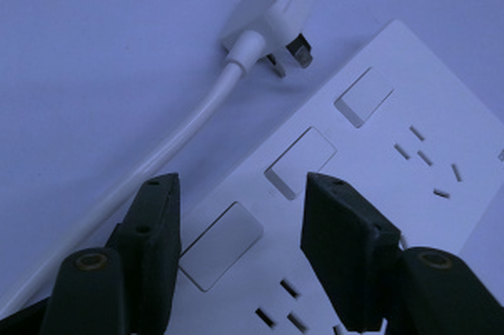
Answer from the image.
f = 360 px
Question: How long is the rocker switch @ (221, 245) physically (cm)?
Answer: 3

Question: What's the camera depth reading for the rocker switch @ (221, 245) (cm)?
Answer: 12

